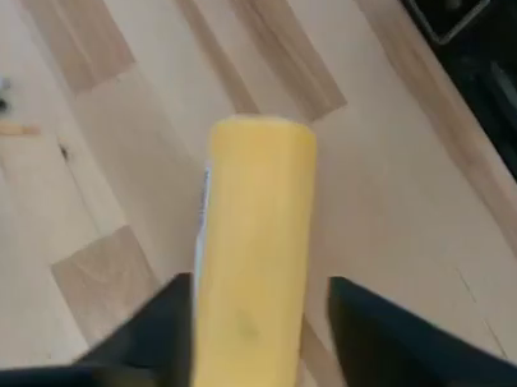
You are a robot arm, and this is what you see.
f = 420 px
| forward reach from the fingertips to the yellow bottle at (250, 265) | 5.1 centimeters |
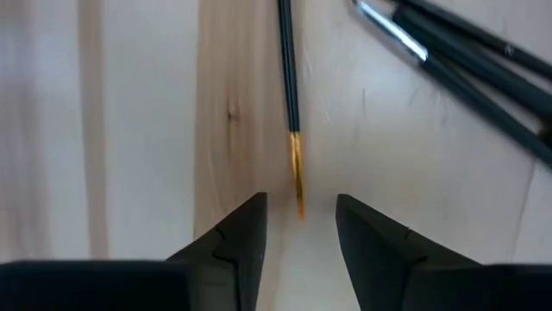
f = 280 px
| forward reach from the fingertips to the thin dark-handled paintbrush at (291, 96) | 0.9 centimeters |
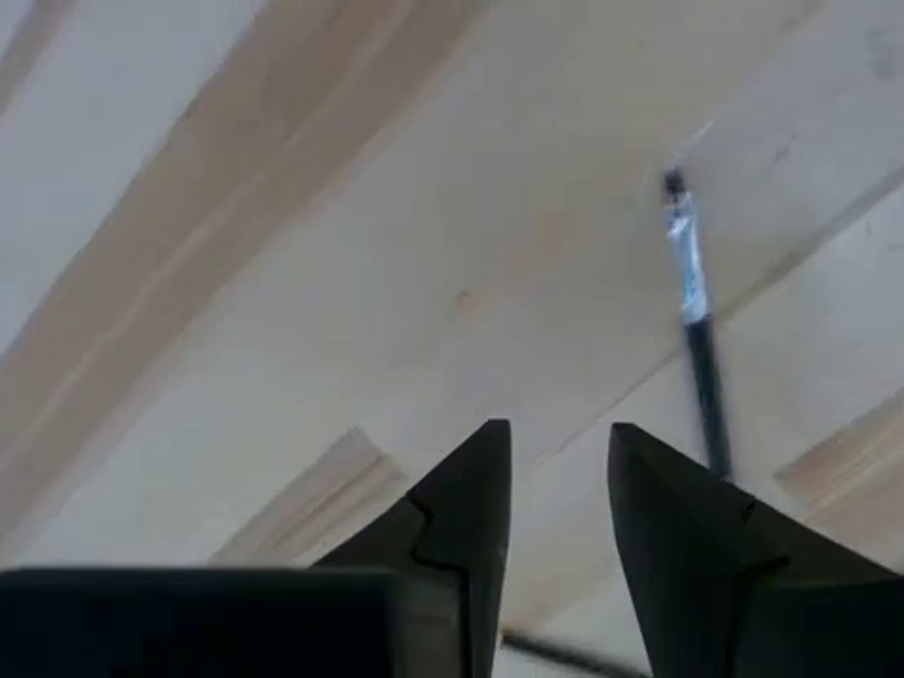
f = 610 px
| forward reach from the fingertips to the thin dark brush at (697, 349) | 5.4 centimeters |
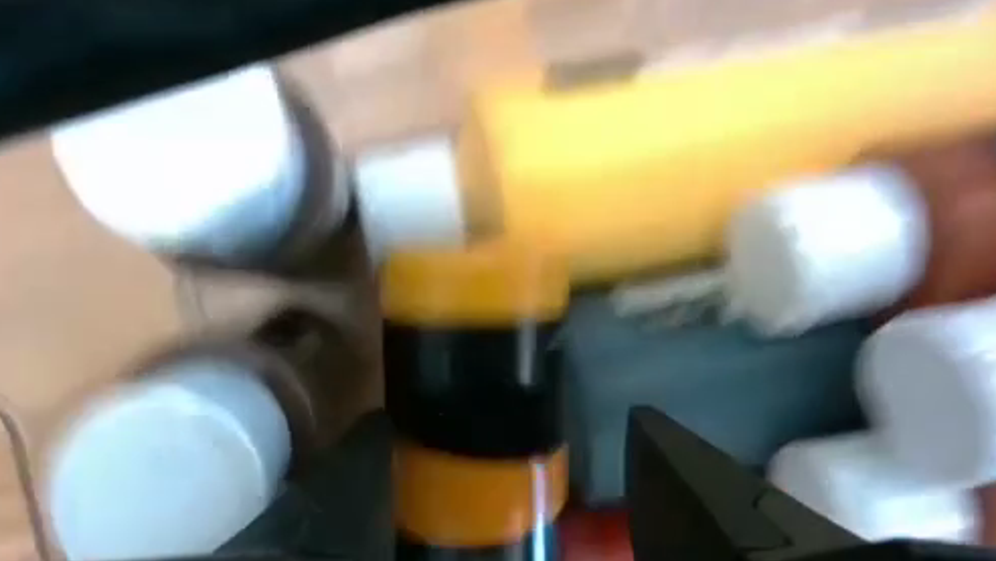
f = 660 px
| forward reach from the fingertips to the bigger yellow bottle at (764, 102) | 2.9 centimeters |
